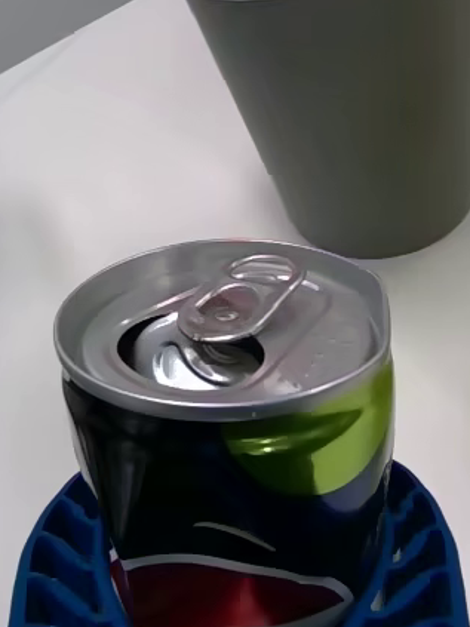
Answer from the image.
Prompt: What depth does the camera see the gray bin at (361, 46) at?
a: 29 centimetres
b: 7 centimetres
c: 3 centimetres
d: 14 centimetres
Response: a

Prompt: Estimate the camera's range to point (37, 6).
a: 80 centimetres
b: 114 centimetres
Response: b

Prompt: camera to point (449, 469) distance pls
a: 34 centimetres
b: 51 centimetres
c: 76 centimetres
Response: a

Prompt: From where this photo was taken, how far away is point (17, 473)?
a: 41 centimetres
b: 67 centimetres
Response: a

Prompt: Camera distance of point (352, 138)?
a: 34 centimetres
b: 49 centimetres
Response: a

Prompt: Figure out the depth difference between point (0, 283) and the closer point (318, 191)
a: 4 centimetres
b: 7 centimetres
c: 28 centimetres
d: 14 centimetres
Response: d

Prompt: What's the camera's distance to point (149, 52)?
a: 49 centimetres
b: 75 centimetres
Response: b

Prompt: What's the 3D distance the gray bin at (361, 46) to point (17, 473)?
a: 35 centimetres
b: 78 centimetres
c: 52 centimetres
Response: a

